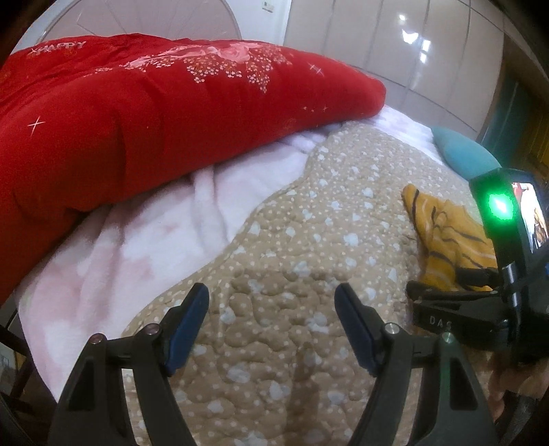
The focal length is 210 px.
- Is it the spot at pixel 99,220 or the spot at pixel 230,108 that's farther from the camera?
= spot at pixel 230,108
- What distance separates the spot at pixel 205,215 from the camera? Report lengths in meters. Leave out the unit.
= 0.194
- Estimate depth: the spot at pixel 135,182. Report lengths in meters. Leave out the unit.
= 0.170
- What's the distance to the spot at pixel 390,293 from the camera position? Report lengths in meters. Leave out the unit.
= 0.164
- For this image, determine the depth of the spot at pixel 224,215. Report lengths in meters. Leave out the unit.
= 0.203
